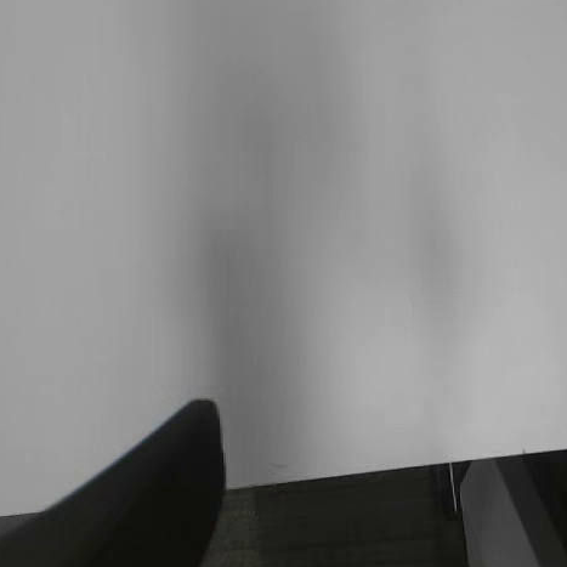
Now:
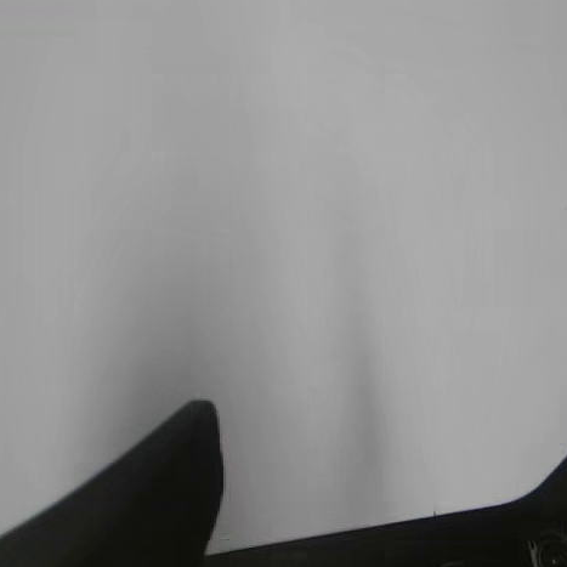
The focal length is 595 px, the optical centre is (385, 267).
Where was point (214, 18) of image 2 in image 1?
out of view
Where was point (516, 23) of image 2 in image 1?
out of view
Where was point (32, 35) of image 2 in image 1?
out of view
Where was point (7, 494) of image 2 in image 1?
hidden
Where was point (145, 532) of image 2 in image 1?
on the gripper
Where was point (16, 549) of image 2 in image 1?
on the gripper
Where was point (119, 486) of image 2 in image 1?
on the gripper
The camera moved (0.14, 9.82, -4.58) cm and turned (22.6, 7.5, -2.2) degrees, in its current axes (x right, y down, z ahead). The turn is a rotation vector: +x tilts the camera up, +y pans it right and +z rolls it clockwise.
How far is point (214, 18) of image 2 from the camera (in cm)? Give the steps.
Match in image 1: out of view, so can't triangulate
Depth by eye: about 34.6 cm
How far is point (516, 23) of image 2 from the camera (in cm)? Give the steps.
Match in image 1: out of view, so can't triangulate
Depth by eye: about 34.5 cm
